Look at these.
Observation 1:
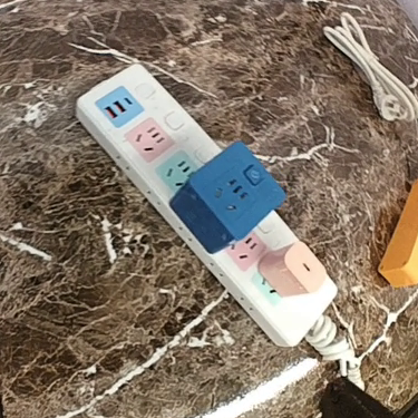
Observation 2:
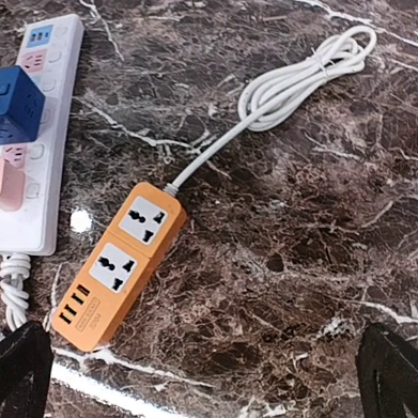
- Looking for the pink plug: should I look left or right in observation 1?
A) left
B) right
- B)
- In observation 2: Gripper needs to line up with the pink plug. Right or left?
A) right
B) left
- B)
